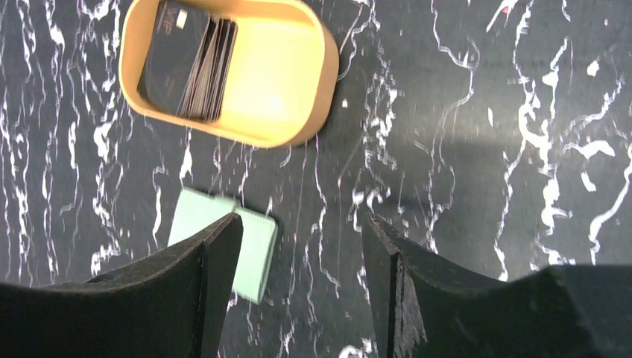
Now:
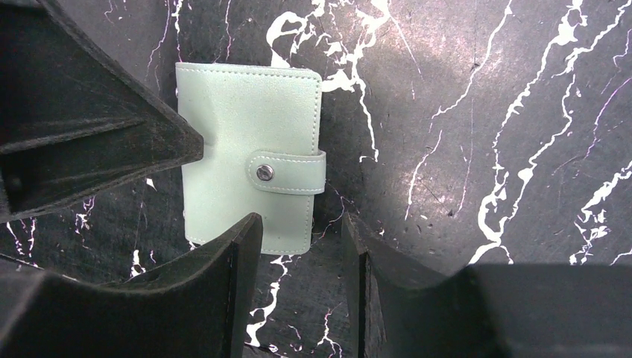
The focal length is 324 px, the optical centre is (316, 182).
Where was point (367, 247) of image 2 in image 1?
on the gripper
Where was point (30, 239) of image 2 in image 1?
out of view
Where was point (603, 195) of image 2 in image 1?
out of view
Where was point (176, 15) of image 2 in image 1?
[286, 344]
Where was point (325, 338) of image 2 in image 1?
out of view
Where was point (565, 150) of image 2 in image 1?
out of view
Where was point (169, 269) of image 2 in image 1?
on the gripper
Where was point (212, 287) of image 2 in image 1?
on the gripper
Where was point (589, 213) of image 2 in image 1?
out of view
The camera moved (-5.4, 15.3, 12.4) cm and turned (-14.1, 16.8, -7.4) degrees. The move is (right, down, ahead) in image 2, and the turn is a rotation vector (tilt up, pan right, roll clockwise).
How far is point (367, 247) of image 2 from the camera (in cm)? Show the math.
Match in image 1: it moves with the camera, so can't triangulate
Estimated depth ~ 9.7 cm
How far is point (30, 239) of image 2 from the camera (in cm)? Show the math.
Match in image 1: out of view, so can't triangulate
Estimated depth ~ 23.0 cm
